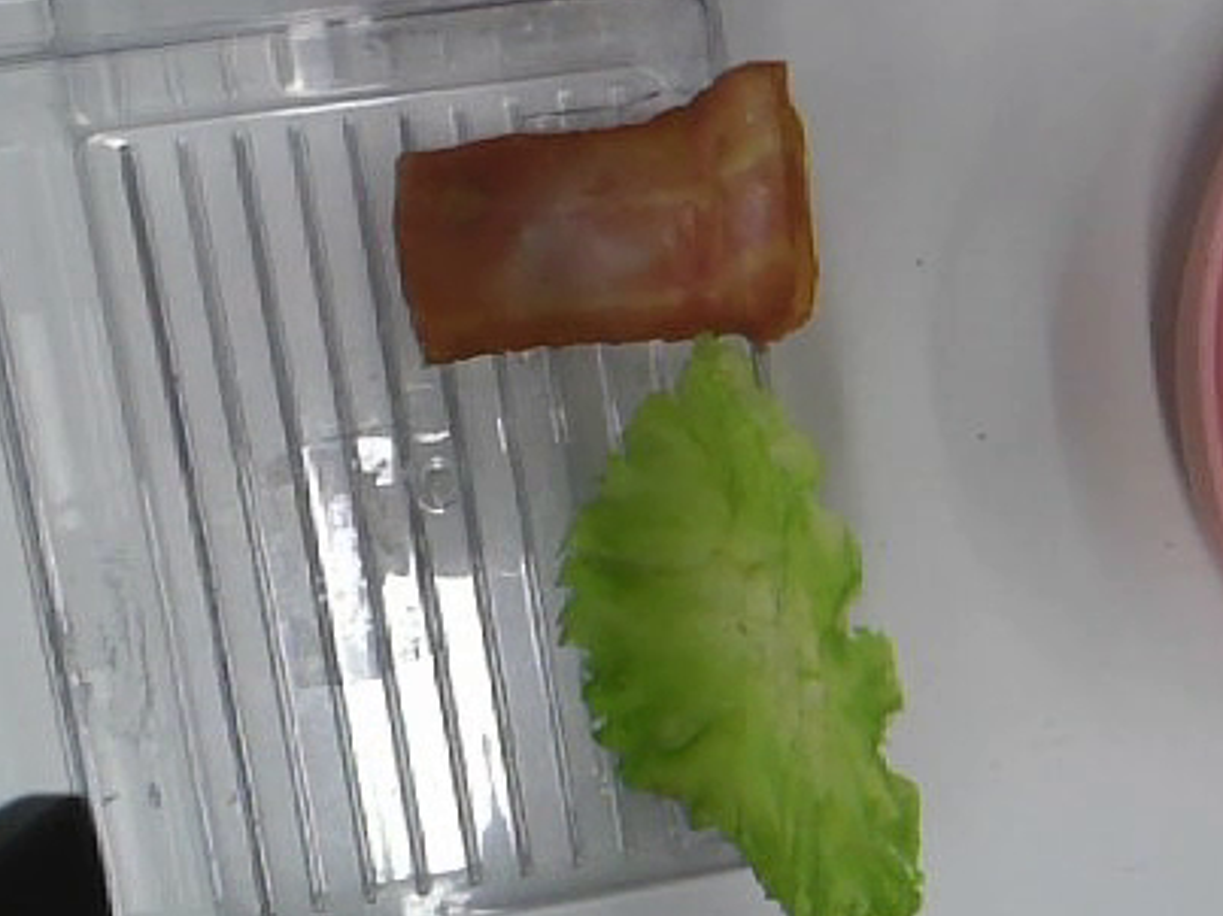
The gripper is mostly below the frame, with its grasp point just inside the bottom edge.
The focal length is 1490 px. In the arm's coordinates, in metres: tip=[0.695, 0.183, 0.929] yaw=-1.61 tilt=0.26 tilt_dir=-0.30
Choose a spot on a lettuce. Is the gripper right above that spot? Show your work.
Lettuce: at (729, 638)
Going straight down, the gripper lands at: (609, 545)
Gap right in the image ≈ 0.024 m
Gap up in the image ≈ -0.017 m
Image right, in the arm's axes = (cos(yaw), sin(yaw)) = (cos(-1.61), sin(-1.61)) = (-0.039, -0.999)
Image up, in the arm's axes = (-sin(yaw), cos(yaw)) = (0.999, -0.039)
Move = gap right * image right + gap up * image up = 0.024 * (-0.039, -0.999) + (-0.017) * (0.999, -0.039) = (-0.018, -0.023) m
Target = tip + move = (0.695, 0.183) + (-0.018, -0.023) = (0.677, 0.160) m
Distance to move = sqrt((-0.018)^2 + (-0.023)^2) = 0.029 m
Lined up (within 0.02 m)? 0.029 >= 0.02, so no
